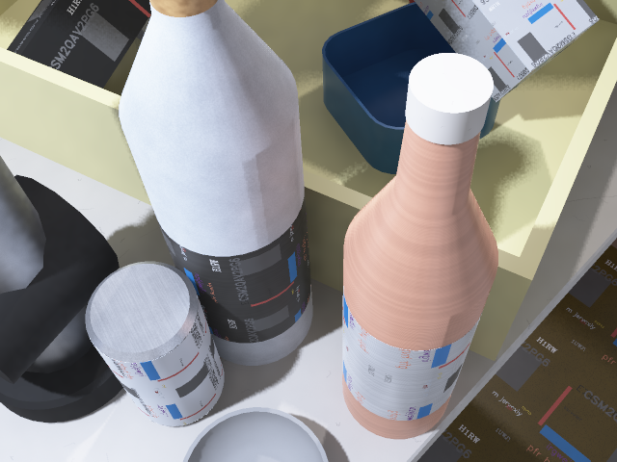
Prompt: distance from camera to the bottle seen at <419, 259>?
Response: 311 mm

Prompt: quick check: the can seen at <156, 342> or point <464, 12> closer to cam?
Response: The can seen at <156, 342>

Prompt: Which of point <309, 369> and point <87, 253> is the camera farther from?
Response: Point <309, 369>

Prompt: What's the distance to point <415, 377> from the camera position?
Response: 391 mm

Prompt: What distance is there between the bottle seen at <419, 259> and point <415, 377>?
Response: 105 mm

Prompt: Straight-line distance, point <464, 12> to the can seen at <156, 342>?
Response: 333 mm

